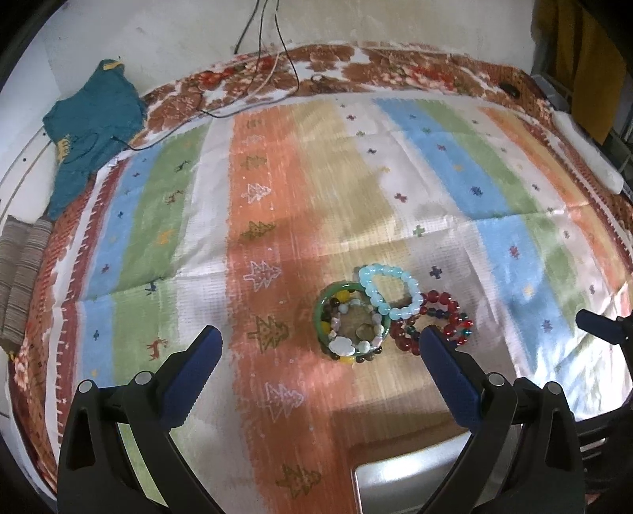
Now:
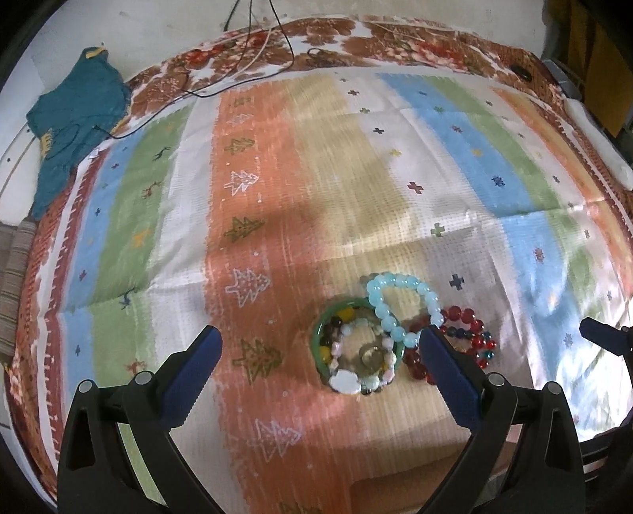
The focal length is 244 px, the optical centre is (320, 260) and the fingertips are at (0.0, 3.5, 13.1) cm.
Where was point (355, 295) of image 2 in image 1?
[350, 281]
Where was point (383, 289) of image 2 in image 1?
[373, 278]
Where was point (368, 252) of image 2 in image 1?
[361, 248]
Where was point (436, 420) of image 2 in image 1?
[423, 388]
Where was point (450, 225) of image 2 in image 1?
[429, 227]
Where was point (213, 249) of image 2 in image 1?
[233, 245]
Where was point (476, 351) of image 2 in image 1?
[453, 327]
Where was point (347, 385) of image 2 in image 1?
[343, 347]
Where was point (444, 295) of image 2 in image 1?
[424, 282]
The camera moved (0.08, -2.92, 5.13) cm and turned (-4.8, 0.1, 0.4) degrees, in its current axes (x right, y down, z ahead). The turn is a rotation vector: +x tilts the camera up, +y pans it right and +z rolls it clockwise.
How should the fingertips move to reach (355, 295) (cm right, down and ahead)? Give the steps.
Match in image 1: (350, 281)
Lens distortion: small
With the camera's turn undone = (350, 281) rotated by (4.8, -0.1, -0.4) degrees = (350, 260)
Parallax in y = 260 - 295 = -35 px
Pixels from centre = 260 - 260 = 0 px
Depth = (focal length * move down - pixels from centre * move ahead) / parallax = (244 * (-2.92) - 0 * 5.13) / (-35) = (-712.48 - 0) / (-35) = -712.48 / (-35) = 20.4 cm
Right of the camera = (x - centre x) * depth / focal length = (355 - 320) * 20.4 / 244 = 2.9 cm
Down from the camera = (y - centre y) * depth / focal length = (295 - 260) * 20.4 / 244 = 2.9 cm
From the fingertips = (right, down, depth) - fingertips = (2.9, 2.9, 20.4) - (0.0, 3.5, 13.1) = (2.9, -0.6, 7.3) cm
Is that point where the fingertips would close? no
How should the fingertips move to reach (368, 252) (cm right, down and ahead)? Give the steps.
Match in image 1: (361, 248)
Lens distortion: small
With the camera's turn undone = (361, 248) rotated by (4.8, -0.1, -0.4) degrees = (361, 227)
Parallax in y = 227 - 252 = -25 px
Pixels from centre = 227 - 260 = -33 px
Depth = (focal length * move down - pixels from centre * move ahead) / parallax = (244 * (-2.92) - (-33) * 5.13) / (-25) = (-712.48 - (-169.29)) / (-25) = -543.19 / (-25) = 21.7 cm
Right of the camera = (x - centre x) * depth / focal length = (368 - 320) * 21.7 / 244 = 4.3 cm
Down from the camera = (y - centre y) * depth / focal length = (252 - 260) * 21.7 / 244 = -0.7 cm
From the fingertips = (right, down, depth) - fingertips = (4.3, -0.7, 21.7) - (0.0, 3.5, 13.1) = (4.3, -4.2, 8.6) cm
Is that point where the fingertips would close? no
